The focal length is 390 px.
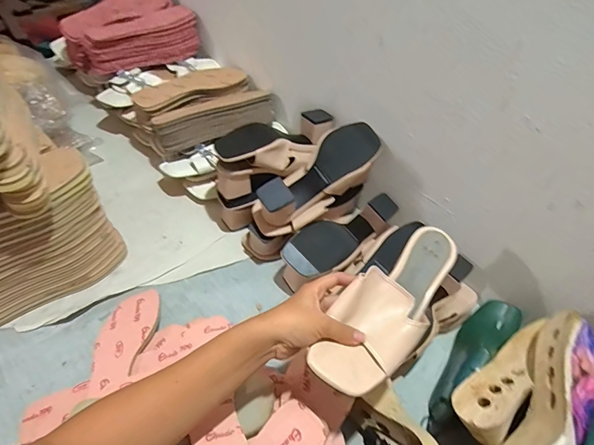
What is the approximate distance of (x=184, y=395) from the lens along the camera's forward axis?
1.141 ft

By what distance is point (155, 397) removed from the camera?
0.343m

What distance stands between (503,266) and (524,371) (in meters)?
0.167

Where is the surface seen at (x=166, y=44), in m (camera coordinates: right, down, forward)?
(-0.291, -0.398, 0.864)

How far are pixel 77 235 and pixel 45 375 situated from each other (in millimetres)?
204

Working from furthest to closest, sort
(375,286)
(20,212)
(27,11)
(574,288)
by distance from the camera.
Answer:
1. (27,11)
2. (574,288)
3. (20,212)
4. (375,286)

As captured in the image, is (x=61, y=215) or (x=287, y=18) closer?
(x=61, y=215)

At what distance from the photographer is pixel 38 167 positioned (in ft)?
1.498

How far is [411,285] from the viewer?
452mm

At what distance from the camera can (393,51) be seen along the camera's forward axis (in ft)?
1.929

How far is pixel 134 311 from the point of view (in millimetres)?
599

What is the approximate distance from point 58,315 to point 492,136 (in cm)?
70.0

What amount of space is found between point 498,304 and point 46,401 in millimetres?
686

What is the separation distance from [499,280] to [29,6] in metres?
1.415

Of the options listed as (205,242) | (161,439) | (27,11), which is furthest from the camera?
(27,11)

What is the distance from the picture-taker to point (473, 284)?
2.231 ft

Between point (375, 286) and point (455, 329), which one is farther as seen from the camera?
point (455, 329)

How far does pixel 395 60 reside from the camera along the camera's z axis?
1.943ft

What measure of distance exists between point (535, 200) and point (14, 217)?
687 mm

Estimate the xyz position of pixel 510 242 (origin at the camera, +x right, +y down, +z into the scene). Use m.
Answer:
(0.321, 0.031, 0.582)

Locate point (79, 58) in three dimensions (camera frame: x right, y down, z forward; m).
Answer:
(-0.491, -0.370, 0.874)

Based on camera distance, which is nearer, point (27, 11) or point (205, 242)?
point (205, 242)

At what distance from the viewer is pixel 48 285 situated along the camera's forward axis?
59.5 centimetres
